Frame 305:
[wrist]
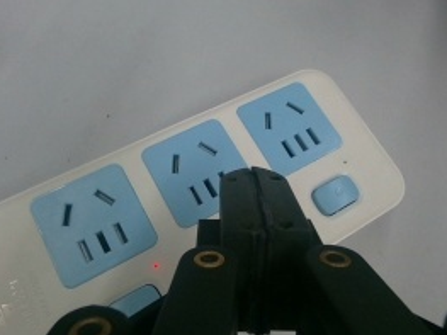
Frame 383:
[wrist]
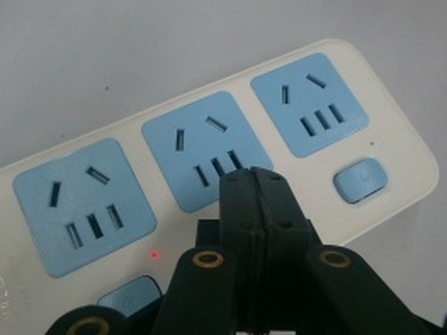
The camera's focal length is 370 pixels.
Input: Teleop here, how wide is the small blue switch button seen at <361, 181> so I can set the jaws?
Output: 0.5 in.
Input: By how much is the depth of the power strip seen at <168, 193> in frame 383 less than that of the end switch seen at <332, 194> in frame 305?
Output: 1.0 in.
